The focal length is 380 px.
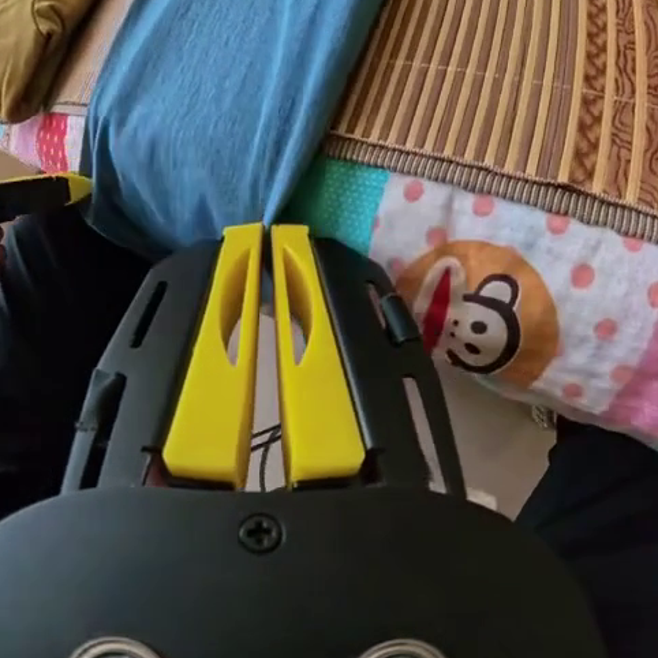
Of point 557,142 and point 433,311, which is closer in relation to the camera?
point 557,142

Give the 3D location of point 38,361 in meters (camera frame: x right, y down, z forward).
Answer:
(-0.278, 0.046, 0.308)

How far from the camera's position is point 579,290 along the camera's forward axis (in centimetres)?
12.5

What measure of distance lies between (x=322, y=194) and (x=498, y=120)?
8.3 centimetres

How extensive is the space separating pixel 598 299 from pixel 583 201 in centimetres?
3.5

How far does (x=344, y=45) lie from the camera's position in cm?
13.9

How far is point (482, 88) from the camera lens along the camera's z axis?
132mm

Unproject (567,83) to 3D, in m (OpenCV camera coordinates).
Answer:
(0.099, -0.087, 0.116)

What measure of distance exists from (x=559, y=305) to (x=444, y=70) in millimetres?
107

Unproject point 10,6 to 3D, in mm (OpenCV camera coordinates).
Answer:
(-394, -387, 245)

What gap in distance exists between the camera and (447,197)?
0.143 m

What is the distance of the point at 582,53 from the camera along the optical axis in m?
0.111

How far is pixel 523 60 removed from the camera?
4.86 inches

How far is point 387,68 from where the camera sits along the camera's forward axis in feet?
0.487

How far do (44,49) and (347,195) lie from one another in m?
0.437

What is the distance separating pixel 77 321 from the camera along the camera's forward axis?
0.327 metres

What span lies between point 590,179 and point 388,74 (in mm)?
99

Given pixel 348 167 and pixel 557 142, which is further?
pixel 348 167

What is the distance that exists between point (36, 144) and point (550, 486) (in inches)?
25.59

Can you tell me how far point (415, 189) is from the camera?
0.148m
